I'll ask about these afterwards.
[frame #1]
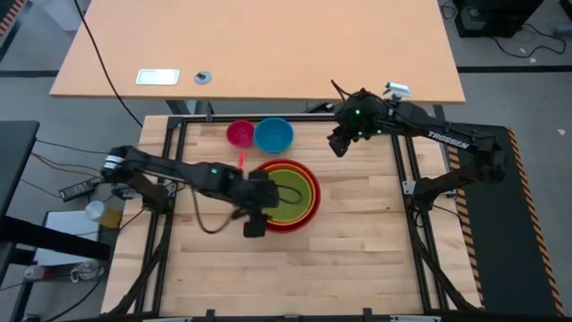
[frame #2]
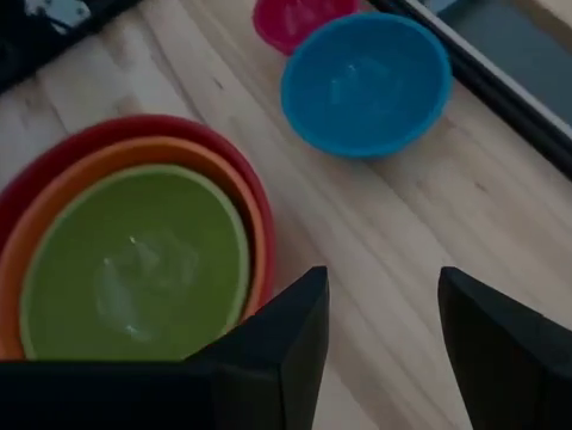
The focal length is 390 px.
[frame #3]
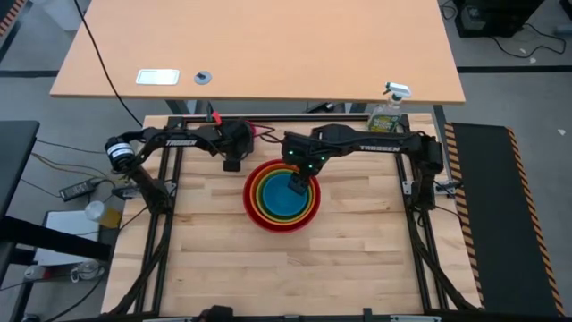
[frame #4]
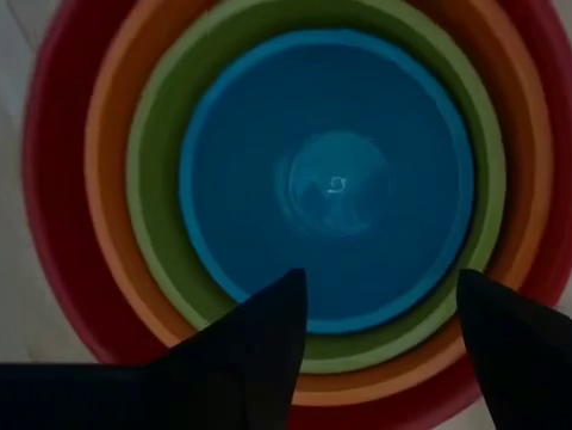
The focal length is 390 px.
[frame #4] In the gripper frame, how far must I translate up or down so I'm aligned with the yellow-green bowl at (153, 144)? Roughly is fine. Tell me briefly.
Roughly 0.02 m up.
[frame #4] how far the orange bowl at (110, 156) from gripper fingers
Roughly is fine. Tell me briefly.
0.17 m, roughly.
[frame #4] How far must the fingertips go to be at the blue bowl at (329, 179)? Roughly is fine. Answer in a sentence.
Distance is 0.13 m.
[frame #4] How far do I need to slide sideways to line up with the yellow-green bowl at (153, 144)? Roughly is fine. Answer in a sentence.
It comes to 0.11 m left.
